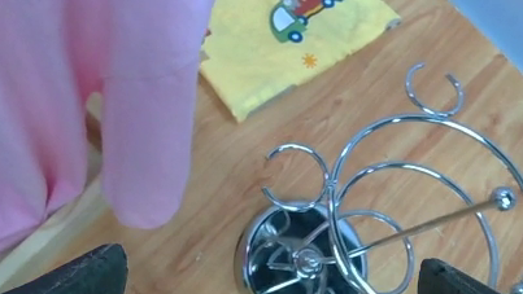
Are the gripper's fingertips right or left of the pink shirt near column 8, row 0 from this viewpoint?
right
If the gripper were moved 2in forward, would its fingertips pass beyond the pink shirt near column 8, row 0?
no
